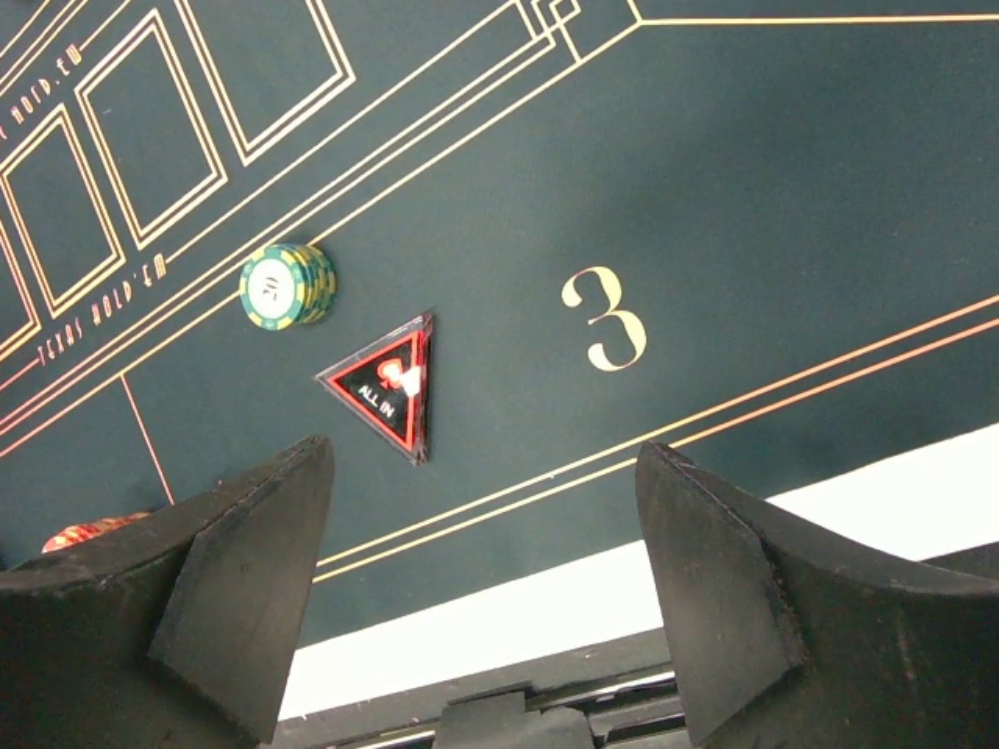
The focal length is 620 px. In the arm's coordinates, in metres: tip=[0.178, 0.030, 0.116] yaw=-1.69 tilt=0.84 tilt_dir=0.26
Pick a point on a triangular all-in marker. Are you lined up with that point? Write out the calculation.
Triangular all-in marker: at (380, 381)
Spot straight below the gripper: (598, 388)
Error right in the picture ≈ -0.104 m
Error up in the picture ≈ -0.001 m
Picture right, in the arm's axes = (cos(yaw), sin(yaw)) = (cos(-1.69), sin(-1.69)) = (-0.119, -0.993)
Picture up, in the arm's axes = (-sin(yaw), cos(yaw)) = (0.993, -0.119)
Move = error right * picture right + error up * picture up = -0.104 * (-0.119, -0.993) + (-0.001) * (0.993, -0.119) = (0.011, 0.103) m
Target = tip + move = (0.178, 0.030) + (0.011, 0.103) = (0.189, 0.133) m
Length of the move = sqrt(0.011^2 + 0.103^2) = 0.104 m
Lined up (within 0.02 m)? 0.104 >= 0.02, so no
